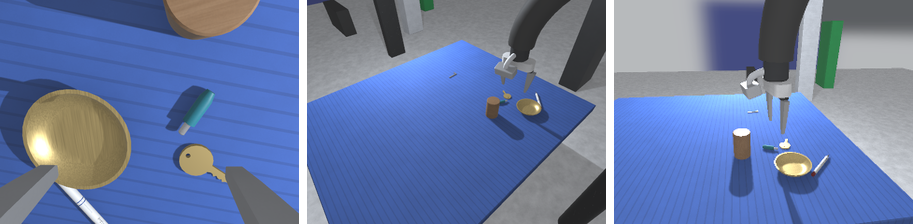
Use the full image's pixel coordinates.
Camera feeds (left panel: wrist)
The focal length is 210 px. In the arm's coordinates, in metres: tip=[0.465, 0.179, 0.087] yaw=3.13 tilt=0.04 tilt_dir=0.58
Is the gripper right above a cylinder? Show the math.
Cylinder: pixel (209, 7)
Spot straight below the gripper: (156, 112)
Gap right in the picture ≈ 0.026 m
Gap up in the picture ≈ 0.066 m
Picture right, in the arm's axes = (cos(yaw), sin(yaw)) = (cos(3.13), sin(3.13)) = (-1.000, 0.012)
Picture up, in the arm's axes = (-sin(yaw), cos(yaw)) = (-0.012, -1.000)
Move = gap right · picture right + gap up · picture up = 0.026 · (-1.000, 0.012) + 0.066 · (-0.012, -1.000) = (-0.027, -0.066) m
New position = tip + move = (0.465, 0.179) + (-0.027, -0.066) = (0.438, 0.113) m
Distance to move = √((-0.027)² + (-0.066)²) = 0.071 m
Lined up (within 0.02 m)? 0.071 ≥ 0.02, so no
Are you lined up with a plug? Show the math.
Plug: pixel (197, 110)
Spot straight below the gripper: (156, 112)
Gap right in the picture ≈ 0.030 m
Gap up in the picture ≈ 0.005 m
Picture right, in the arm's axes = (cos(yaw), sin(yaw)) = (cos(3.13), sin(3.13)) = (-1.000, 0.012)
Picture up, in the arm's axes = (-sin(yaw), cos(yaw)) = (-0.012, -1.000)
Move = gap right · picture right + gap up · picture up = 0.030 · (-1.000, 0.012) + 0.005 · (-0.012, -1.000) = (-0.030, -0.005) m
New position = tip + move = (0.465, 0.179) + (-0.030, -0.005) = (0.435, 0.174) m
Distance to move = √((-0.030)² + (-0.005)²) = 0.030 m
Lined up (within 0.02 m)? 0.030 ≥ 0.02, so no
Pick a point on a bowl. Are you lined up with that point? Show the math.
Bowl: pixel (77, 138)
Spot straight below the gripper: (156, 112)
Gap right in the picture ≈ -0.065 m
Gap up in the picture ≈ -0.023 m
Picture right, in the arm's axes = (cos(yaw), sin(yaw)) = (cos(3.13), sin(3.13)) = (-1.000, 0.012)
Picture up, in the arm's axes = (-sin(yaw), cos(yaw)) = (-0.012, -1.000)
Move = gap right · picture right + gap up · picture up = -0.065 · (-1.000, 0.012) + (-0.023) · (-0.012, -1.000) = (0.065, 0.022) m
New position = tip + move = (0.465, 0.179) + (0.065, 0.022) = (0.530, 0.201) m
Distance to move = √(0.065² + 0.022²) = 0.069 m
Lined up (within 0.02 m)? 0.069 ≥ 0.02, so no
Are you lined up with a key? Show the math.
Key: pixel (198, 161)
Spot straight below the gripper: (156, 112)
Gap right in the picture ≈ 0.035 m
Gap up in the picture ≈ -0.041 m
Picture right, in the arm's axes = (cos(yaw), sin(yaw)) = (cos(3.13), sin(3.13)) = (-1.000, 0.012)
Picture up, in the arm's axes = (-sin(yaw), cos(yaw)) = (-0.012, -1.000)
Move = gap right · picture right + gap up · picture up = 0.035 · (-1.000, 0.012) + (-0.041) · (-0.012, -1.000) = (-0.035, 0.041) m
New position = tip + move = (0.465, 0.179) + (-0.035, 0.041) = (0.430, 0.220) m
Distance to move = √((-0.035)² + 0.041²) = 0.054 m
Lined up (within 0.02 m)? 0.054 ≥ 0.02, so no
